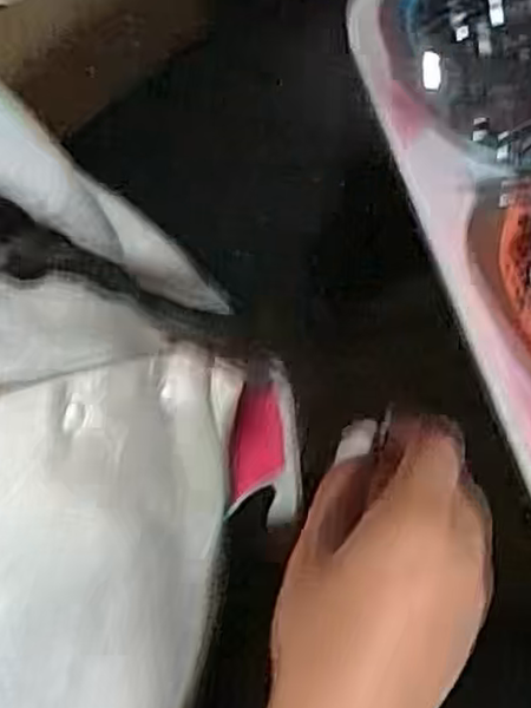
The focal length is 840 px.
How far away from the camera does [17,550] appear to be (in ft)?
0.884

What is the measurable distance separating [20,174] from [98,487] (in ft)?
0.376

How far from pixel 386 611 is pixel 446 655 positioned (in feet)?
0.094

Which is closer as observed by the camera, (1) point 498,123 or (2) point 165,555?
(2) point 165,555

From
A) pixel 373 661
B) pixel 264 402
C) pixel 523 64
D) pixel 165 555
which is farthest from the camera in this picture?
pixel 264 402

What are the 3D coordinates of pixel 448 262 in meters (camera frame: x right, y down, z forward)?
(0.101, -0.050, 0.451)

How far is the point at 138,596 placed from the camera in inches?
12.77

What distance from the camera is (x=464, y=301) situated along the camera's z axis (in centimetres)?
43.8

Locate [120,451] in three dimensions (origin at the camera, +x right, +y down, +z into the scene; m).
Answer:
(-0.053, 0.036, 0.324)

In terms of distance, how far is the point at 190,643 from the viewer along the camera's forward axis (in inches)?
14.17

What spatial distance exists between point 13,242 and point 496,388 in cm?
24.5

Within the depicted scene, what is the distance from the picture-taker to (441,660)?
0.307 metres

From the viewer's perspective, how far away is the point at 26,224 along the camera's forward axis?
288mm

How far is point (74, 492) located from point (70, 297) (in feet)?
0.222

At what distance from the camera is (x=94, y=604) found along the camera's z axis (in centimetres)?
29.7

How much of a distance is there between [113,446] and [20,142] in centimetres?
11.5

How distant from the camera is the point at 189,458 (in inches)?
14.71

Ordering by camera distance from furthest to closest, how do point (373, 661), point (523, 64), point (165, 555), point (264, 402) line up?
point (264, 402) → point (523, 64) → point (165, 555) → point (373, 661)

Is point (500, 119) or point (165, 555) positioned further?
point (500, 119)

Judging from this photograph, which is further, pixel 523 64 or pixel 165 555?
pixel 523 64

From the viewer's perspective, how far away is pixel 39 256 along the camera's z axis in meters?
0.293

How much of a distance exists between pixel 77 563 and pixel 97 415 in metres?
0.051

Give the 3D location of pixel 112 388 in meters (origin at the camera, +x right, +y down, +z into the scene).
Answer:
(-0.056, 0.012, 0.320)
